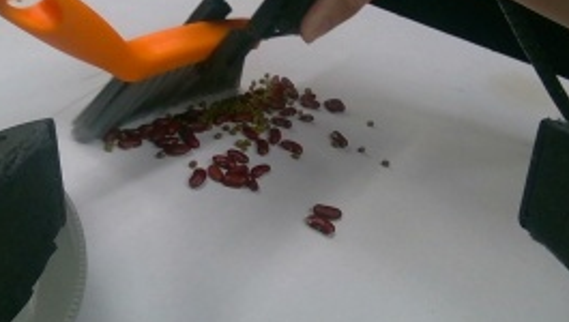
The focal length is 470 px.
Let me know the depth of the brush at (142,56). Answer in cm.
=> 24.3
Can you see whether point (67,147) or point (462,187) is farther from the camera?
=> point (462,187)
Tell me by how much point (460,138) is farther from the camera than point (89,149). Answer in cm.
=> 12.3
